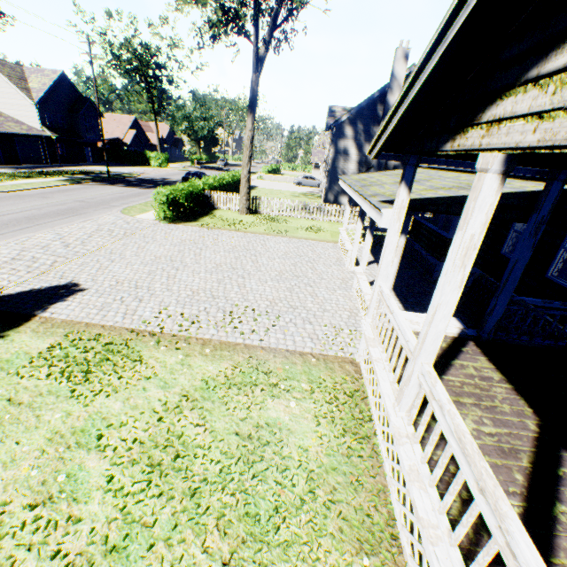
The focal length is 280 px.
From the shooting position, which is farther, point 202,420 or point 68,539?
point 202,420

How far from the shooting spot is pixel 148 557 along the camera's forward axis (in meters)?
3.22

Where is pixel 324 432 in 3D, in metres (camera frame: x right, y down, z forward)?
(0.70, 2.55, 4.84)

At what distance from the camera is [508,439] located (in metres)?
3.95

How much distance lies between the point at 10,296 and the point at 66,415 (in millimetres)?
5357

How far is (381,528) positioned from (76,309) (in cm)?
824

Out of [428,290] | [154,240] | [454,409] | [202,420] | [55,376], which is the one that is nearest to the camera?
[454,409]

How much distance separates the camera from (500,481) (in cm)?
340

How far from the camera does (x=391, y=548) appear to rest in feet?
11.6

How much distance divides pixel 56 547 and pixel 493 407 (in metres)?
6.12

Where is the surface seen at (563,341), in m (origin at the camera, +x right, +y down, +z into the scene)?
(6.29, 1.30, 6.36)

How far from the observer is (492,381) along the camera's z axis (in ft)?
16.5

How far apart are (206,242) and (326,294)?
704 centimetres

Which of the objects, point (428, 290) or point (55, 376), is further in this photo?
point (428, 290)

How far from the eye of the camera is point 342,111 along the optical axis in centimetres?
2939

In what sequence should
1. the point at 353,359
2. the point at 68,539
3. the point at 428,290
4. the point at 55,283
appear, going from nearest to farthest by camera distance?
the point at 68,539, the point at 353,359, the point at 55,283, the point at 428,290

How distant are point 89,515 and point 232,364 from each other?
3194 millimetres

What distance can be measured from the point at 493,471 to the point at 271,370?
12.9ft

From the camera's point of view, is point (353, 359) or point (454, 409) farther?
point (353, 359)

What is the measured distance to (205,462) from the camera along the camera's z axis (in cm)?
422

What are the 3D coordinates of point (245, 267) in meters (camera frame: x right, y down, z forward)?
(-1.52, -0.66, 11.46)

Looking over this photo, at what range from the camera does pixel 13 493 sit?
3678 millimetres

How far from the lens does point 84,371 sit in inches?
219
